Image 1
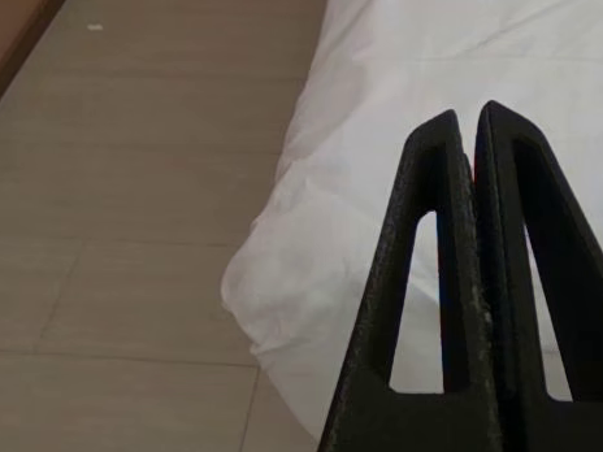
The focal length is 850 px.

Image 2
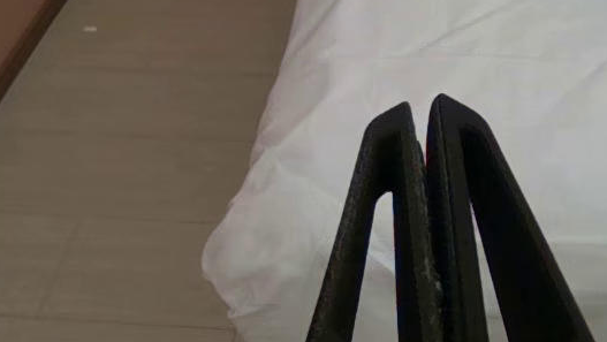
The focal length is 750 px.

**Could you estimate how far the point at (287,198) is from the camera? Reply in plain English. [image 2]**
The point at (287,198) sits about 0.5 m away.

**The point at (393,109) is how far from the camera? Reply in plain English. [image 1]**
The point at (393,109) sits about 0.5 m away.

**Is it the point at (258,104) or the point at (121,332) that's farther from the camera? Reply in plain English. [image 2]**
The point at (258,104), by depth.

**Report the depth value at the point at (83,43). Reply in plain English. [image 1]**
Approximately 1.6 m.

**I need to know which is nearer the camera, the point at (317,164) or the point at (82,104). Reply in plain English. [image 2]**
The point at (317,164) is closer to the camera.

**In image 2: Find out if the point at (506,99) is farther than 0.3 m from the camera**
Yes

